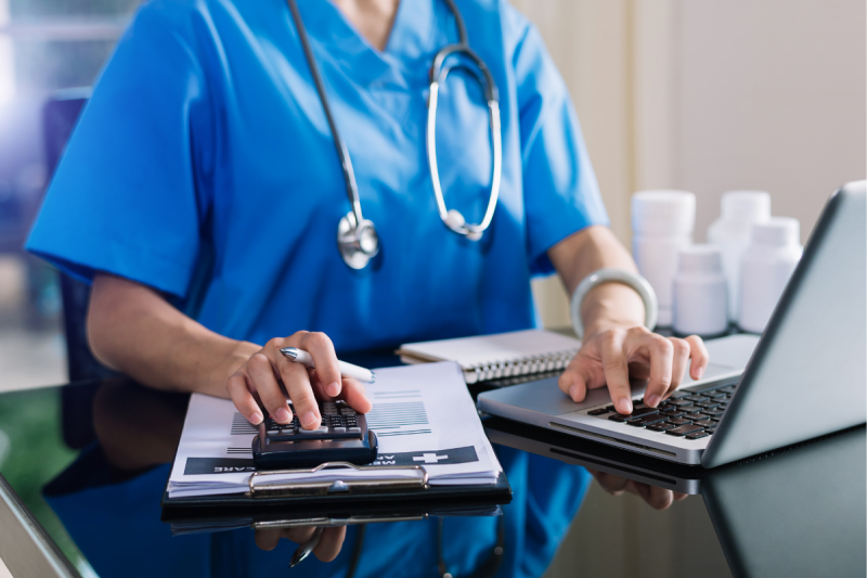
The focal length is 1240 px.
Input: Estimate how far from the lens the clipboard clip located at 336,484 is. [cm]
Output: 77.4
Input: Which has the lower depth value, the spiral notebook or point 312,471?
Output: point 312,471
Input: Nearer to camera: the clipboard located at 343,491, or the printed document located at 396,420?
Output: clipboard
